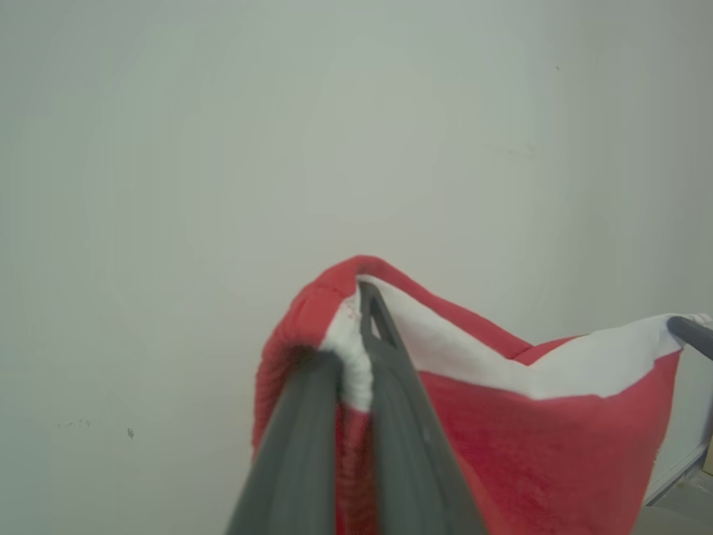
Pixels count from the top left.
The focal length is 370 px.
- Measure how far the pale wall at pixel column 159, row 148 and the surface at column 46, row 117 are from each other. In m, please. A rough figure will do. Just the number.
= 0.06
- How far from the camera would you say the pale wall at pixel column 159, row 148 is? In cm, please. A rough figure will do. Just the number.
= 23
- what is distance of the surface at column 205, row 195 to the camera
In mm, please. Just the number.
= 251
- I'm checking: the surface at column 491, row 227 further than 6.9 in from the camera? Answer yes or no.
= yes
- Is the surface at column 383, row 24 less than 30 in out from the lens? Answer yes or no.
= yes
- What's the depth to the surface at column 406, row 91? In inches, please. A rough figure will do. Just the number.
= 13
